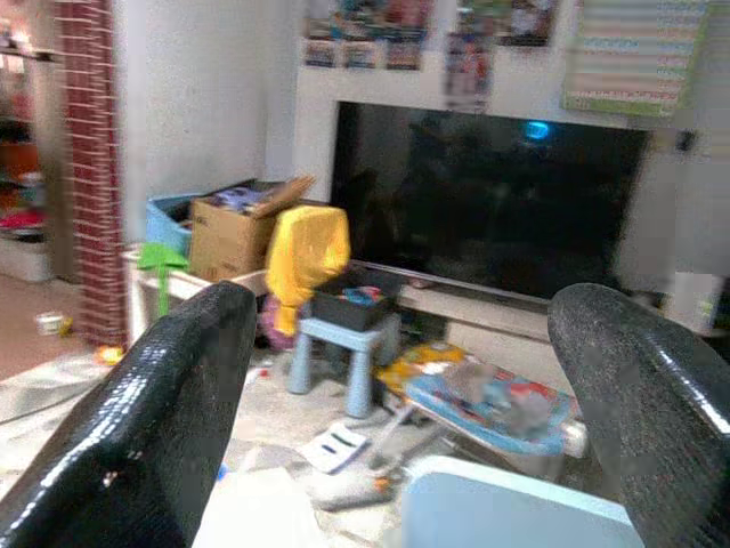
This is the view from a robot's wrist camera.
Prompt: Depth check: is point x=248, y=521 in front of point x=215, y=414 from the camera's point of view? Answer yes or no.
Response: No

Prompt: How far does point x=202, y=319 lie from the point of view of this shot in millimetres?
Response: 77

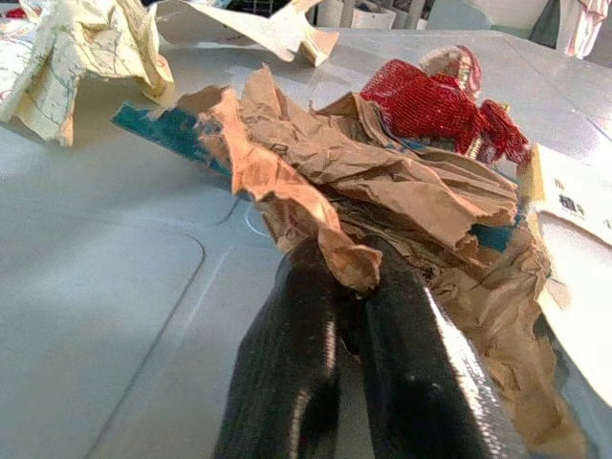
Prompt: Depth check: is point x=512, y=143 in front of point x=360, y=222 from the camera's point of view? Answer yes or no.
Response: No

Prompt: How far does point x=445, y=163 lie from the point of view of this shot in millimetres?
Response: 124

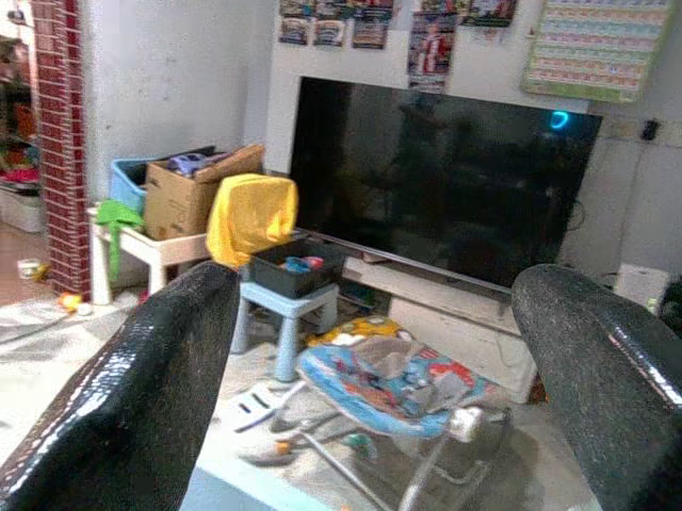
Prompt: Depth check: is point x=457, y=485 in front of point x=654, y=409 from the camera's point of view? Answer yes or no.
Response: No

Prompt: How far does point x=114, y=217 lie from the point of view of this shot in millimetres?
Response: 1469

